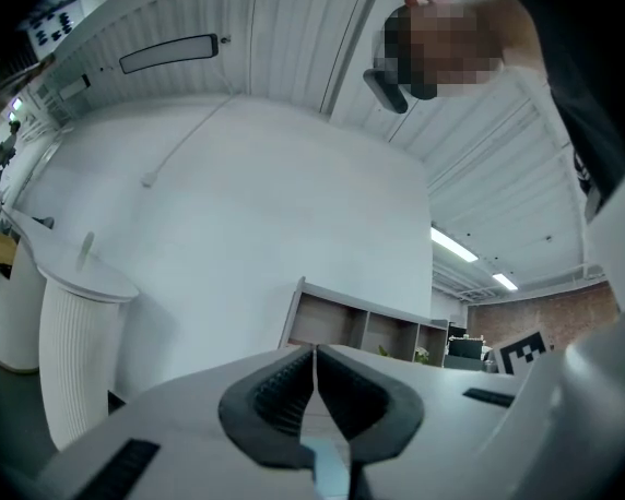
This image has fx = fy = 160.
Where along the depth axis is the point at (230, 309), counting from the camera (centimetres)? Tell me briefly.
Roughly 67.4 centimeters.
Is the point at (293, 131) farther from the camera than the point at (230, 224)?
yes
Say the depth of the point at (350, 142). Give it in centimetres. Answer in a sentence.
Its depth is about 127.3 centimeters.
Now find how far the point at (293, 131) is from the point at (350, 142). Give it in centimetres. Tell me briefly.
Somewhere around 48.5 centimeters.
